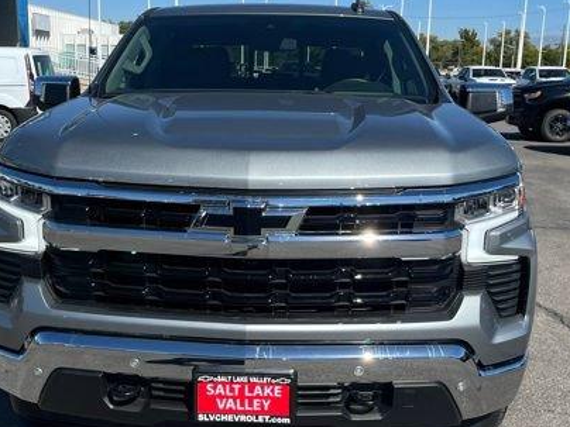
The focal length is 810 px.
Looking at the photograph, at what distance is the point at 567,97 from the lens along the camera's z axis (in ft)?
59.0

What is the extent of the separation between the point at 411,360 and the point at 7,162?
5.34 ft

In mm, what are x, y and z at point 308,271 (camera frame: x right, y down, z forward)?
(78, 196, 2750)

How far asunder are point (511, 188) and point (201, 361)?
50.8 inches

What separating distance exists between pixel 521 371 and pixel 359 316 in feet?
2.31

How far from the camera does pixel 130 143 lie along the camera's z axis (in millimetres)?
2849

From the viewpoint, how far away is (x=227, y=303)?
2.77 meters

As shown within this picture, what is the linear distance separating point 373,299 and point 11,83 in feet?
47.2

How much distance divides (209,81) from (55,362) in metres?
1.89

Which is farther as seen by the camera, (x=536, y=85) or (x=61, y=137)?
(x=536, y=85)

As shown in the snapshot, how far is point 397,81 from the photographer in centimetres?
432

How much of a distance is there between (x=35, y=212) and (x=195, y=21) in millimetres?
2131

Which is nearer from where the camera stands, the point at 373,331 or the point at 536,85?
the point at 373,331

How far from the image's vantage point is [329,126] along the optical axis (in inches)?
122

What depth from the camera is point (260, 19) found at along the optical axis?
4668mm

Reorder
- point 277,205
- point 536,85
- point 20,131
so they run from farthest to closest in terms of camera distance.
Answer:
point 536,85
point 20,131
point 277,205

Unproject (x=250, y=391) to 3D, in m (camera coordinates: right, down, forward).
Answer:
(-0.12, 0.60, 2.71)

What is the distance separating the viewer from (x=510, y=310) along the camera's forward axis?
2.99 m

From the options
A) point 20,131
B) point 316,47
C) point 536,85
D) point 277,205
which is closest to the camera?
point 277,205

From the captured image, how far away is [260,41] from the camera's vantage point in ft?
14.7

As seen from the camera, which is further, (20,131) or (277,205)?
(20,131)

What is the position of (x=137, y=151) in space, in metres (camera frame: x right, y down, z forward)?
(-0.51, -0.21, 2.79)

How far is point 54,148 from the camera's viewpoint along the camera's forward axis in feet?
9.45
